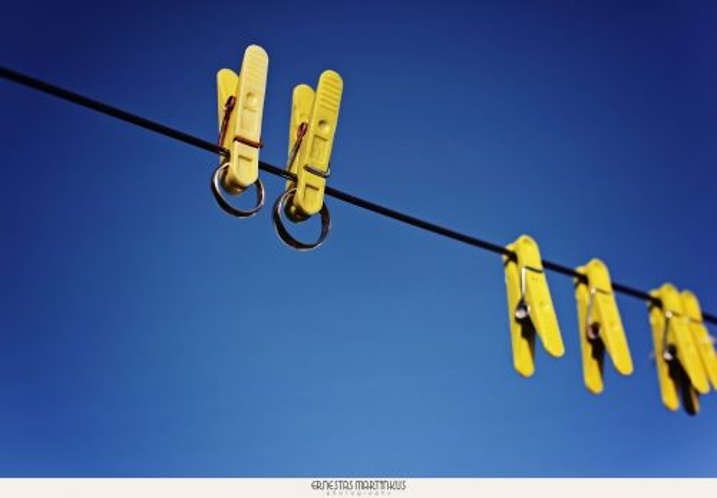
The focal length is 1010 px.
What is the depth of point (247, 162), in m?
0.464
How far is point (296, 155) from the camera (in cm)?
49.9
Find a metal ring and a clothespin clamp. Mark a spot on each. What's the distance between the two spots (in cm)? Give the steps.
Metal ring: pixel (287, 234), depth ≈ 48.6 cm
Clothespin clamp: pixel (310, 157), depth ≈ 49.0 cm
Gap in the image plane ≈ 3.9 cm
Depth gap = 49.0 − 48.6 = 0.4 cm
Total distance = √(gap in the image plane² + depth gap²) = √(3.9² + 0.4²) = 3.9 cm
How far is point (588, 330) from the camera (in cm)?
63.8
